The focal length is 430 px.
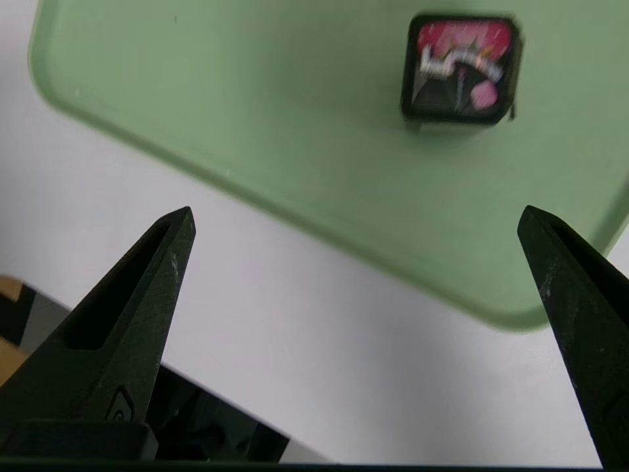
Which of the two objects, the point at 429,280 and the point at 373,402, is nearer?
the point at 429,280

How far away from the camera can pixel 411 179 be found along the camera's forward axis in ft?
0.825

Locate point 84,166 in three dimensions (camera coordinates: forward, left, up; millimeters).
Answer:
(305, 165, 50)

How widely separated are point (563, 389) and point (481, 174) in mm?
138

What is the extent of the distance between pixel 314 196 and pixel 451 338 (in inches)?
4.82

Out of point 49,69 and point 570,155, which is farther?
point 49,69

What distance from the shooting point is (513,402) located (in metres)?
0.259

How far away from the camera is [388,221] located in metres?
0.258

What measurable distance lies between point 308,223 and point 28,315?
1.202ft

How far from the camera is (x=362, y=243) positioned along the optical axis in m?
0.264

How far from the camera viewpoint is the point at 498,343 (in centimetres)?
25.6

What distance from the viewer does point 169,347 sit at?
311 millimetres

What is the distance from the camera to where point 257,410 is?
0.990 ft

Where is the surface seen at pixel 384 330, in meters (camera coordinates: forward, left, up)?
(0.271, -0.045, -0.060)

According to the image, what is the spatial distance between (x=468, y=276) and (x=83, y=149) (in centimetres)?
27.6

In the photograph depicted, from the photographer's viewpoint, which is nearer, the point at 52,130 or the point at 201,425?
the point at 52,130

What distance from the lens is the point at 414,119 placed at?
175 millimetres

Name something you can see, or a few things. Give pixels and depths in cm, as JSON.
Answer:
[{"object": "upright gum box", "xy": [461, 68], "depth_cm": 16.3}, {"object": "green tray", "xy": [289, 151], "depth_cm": 26.7}]
